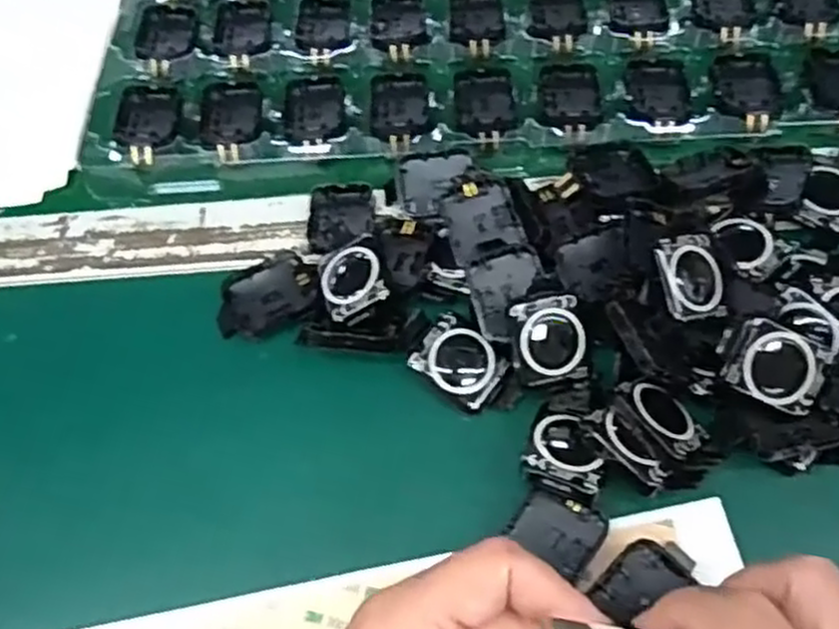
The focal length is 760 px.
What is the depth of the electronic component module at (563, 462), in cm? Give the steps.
Opposite edges: (579, 414), (555, 494)
Physical span ≈ 3.3 cm
Apparent span = sqrt((579 - 555)^2 + (494 - 414)^2) = 84 px
Depth = focal length * physical span / apparent span = 760 * 3.3 / 84 = 29.9 cm
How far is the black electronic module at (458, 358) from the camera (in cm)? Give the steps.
Opposite edges: (424, 334), (498, 392)
Physical span ≈ 4.1 cm
Apparent span = sqrt((498 - 424)^2 + (392 - 334)^2) = 94 px
Depth = focal length * physical span / apparent span = 760 * 4.1 / 94 = 33.1 cm
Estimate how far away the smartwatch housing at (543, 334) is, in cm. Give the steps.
Opposite edges: (549, 295), (549, 383)
Physical span ≈ 3.7 cm
Apparent span = 383 - 295 = 88 px
Depth = focal length * physical span / apparent span = 760 * 3.7 / 88 = 32.0 cm
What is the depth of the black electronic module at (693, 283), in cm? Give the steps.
Opposite edges: (681, 235), (702, 319)
Physical span ≈ 3.6 cm
Apparent span = sqrt((702 - 681)^2 + (319 - 235)^2) = 87 px
Depth = focal length * physical span / apparent span = 760 * 3.6 / 87 = 31.4 cm
